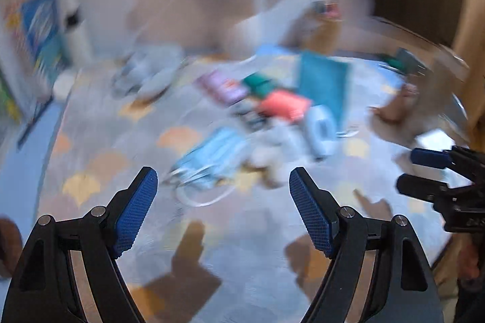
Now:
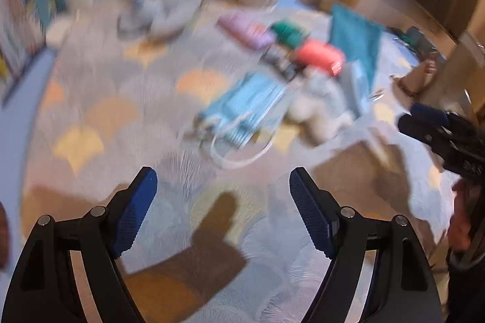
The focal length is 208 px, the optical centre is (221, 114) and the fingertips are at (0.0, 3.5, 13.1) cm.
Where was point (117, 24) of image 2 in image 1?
[112, 83]
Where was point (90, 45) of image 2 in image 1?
[90, 103]
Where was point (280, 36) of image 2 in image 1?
[251, 88]
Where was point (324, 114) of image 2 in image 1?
[280, 160]
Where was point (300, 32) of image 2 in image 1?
[268, 83]
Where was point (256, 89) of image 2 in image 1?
[222, 142]
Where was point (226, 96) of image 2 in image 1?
[197, 149]
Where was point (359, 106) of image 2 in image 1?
[317, 149]
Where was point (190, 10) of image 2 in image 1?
[171, 72]
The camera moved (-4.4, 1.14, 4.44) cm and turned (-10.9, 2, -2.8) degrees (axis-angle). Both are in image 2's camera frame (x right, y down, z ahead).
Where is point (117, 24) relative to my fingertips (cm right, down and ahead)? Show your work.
Match in image 1: (112, 83)
Lens distortion: too large to triangulate
Depth by eye ≈ 26.5 cm
Right of the camera ≈ -15.8 cm
Down from the camera ≈ -13.7 cm
From the fingertips = (right, down, depth) - fingertips = (-15.8, -13.7, 26.5) - (0.0, 3.5, 13.1) = (-15.8, -17.2, 13.4) cm
Would closing now pinch that exact spot? no
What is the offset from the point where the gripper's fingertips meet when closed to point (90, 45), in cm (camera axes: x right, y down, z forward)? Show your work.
Match in image 1: (90, 103)
Lens distortion: too large to triangulate
Depth by eye ≈ 23.3 cm
Right of the camera ≈ -18.1 cm
Down from the camera ≈ -9.4 cm
From the fingertips = (right, down, depth) - fingertips = (-18.1, -9.4, 23.3) - (0.0, 3.5, 13.1) = (-18.1, -12.9, 10.2) cm
Would closing now pinch that exact spot? no
